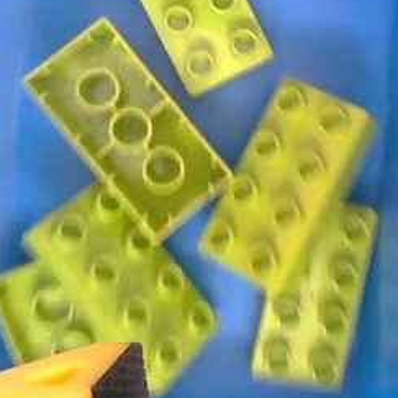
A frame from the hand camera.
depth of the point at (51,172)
~22.8 centimetres
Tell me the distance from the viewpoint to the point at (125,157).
~20.7 centimetres
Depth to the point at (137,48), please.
~22.1 centimetres
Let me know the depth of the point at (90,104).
~20.5 centimetres
